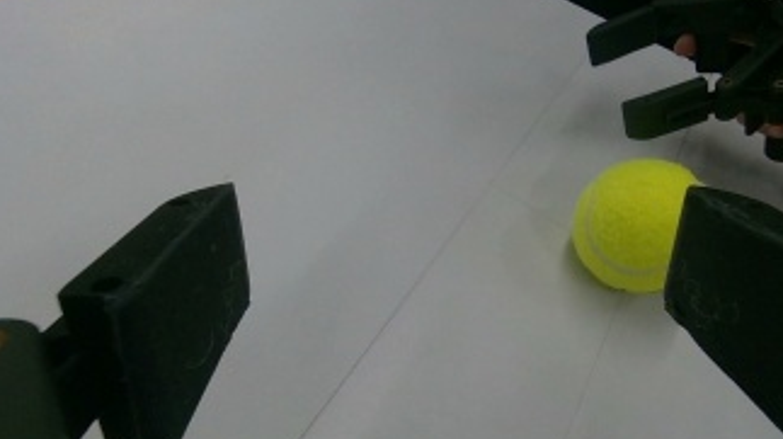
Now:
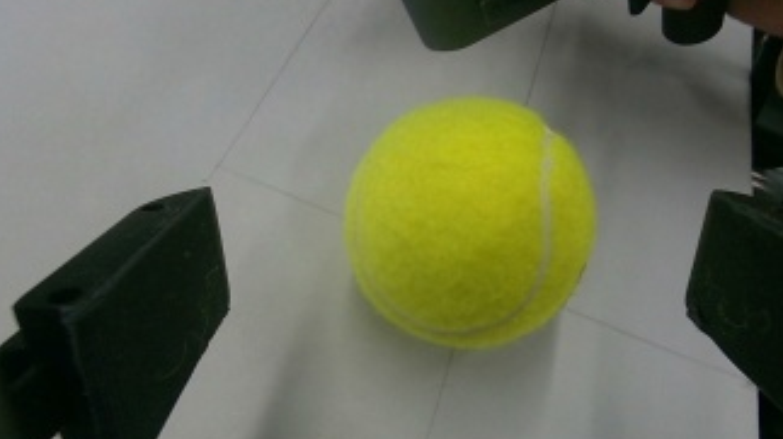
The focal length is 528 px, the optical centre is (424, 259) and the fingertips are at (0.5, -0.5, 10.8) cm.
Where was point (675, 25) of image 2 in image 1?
[773, 147]
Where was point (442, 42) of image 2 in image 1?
[638, 134]
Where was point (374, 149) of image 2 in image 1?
[593, 183]
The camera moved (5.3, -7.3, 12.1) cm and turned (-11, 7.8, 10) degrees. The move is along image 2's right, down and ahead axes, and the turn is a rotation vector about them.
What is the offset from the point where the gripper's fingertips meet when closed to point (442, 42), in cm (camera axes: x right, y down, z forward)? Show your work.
In image 1: (638, 134)
Lens distortion: small
With the camera's turn undone = (638, 134) rotated by (11, -7.8, -10) degrees = (536, -2)
Disparity in x = 536 - 442 = 94 px
Pixels from centre = 536 - 424 = 112 px
Depth = (focal length * move right - pixels from centre * move ahead) / disparity = (528 * 5.3 - 112 * 12.1) / 94 = (2798.4 - 1355.2) / 94 = 1443.2 / 94 = 15.4 cm
Right of the camera = (x - centre x) * depth / focal length = (442 - 424) * 15.4 / 528 = 0.5 cm
Down from the camera = (y - centre y) * depth / focal length = (42 - 259) * 15.4 / 528 = -6.3 cm
From the fingertips = (right, down, depth) - fingertips = (0.5, -6.3, 15.4) - (0.5, -0.5, 10.8) = (0.0, -5.8, 4.6) cm
Between the fingers? no
